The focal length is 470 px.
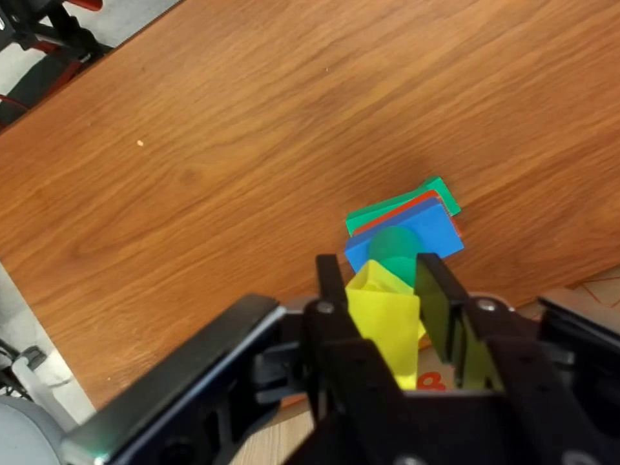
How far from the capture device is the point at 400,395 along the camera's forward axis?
0.286 ft

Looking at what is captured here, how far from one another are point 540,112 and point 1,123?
1059 mm

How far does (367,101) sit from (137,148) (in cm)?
19.6

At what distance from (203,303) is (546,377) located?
36.1 centimetres

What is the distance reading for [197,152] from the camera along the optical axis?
1.295ft

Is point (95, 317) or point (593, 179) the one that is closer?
point (593, 179)

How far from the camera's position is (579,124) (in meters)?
0.348

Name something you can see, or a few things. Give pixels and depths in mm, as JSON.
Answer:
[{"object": "topmost block", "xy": [385, 322], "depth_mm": 164}]

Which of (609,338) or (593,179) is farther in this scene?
(593,179)

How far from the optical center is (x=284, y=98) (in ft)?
1.231

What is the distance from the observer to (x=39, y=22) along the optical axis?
46.9cm

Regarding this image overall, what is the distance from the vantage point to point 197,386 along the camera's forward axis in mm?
94

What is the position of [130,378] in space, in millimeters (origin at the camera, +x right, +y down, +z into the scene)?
(-172, 140, 451)

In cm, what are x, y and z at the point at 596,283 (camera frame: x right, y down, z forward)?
(22.3, 4.0, 37.3)

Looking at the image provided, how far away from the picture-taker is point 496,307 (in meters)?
0.129

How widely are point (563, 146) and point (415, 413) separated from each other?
1.074 feet

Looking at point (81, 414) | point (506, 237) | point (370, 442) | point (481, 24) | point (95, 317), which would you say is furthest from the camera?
point (81, 414)

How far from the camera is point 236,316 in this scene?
0.120 metres
